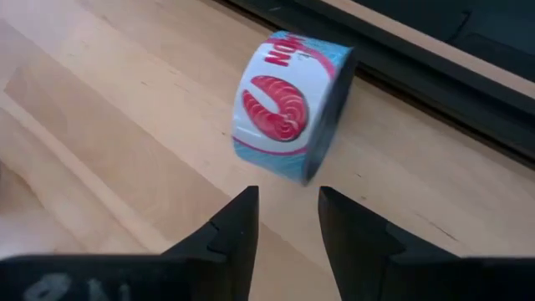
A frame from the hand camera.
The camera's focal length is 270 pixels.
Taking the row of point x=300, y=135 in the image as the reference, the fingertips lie below it.
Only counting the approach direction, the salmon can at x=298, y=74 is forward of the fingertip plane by 0.3 in.
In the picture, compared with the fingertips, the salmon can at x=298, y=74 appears higher.
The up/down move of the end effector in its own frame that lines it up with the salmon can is 1.8 in up.
